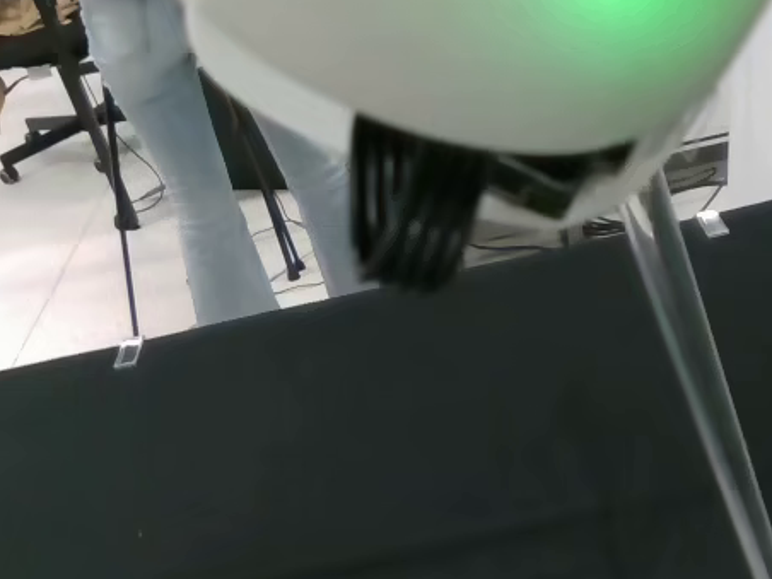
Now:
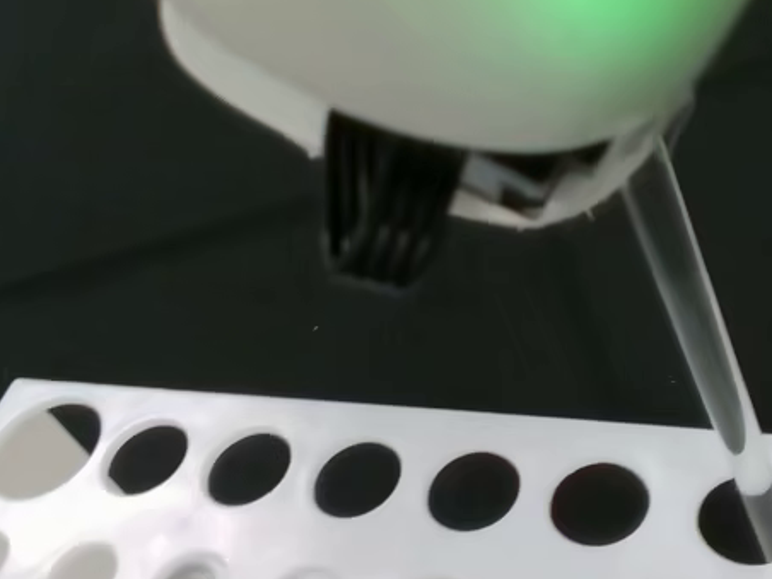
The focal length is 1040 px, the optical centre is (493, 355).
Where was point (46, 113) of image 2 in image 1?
[237, 462]
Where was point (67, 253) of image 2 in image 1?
[254, 575]
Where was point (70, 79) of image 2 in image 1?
[256, 436]
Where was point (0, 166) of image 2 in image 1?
[201, 501]
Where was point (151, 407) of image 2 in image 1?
out of view
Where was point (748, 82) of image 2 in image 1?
[767, 483]
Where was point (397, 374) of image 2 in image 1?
out of view
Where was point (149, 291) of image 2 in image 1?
out of view
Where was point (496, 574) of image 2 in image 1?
out of view
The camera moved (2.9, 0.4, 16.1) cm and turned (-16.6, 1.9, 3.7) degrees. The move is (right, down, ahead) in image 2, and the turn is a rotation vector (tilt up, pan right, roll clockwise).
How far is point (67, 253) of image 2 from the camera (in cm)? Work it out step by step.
Same point in image 1: (254, 575)
Lens distortion: small
Without the rotation = (254, 575) rotated by (16.6, -1.9, -3.7) degrees = (227, 287)
Parallax in x = 227 - 67 = 160 px
Pixels from centre = 227 - 493 = -266 px
Depth = (focal length · move right - pixels from centre · move ahead) / parallax = (1040 · 2.9 - (-266) · 16.1) / 160 = (3016 - (-4282.6)) / 160 = 7298.6 / 160 = 45.6 cm
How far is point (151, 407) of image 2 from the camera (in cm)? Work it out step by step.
Same point in image 1: out of view, so can't triangulate
Depth by eye ≈ 26.9 cm
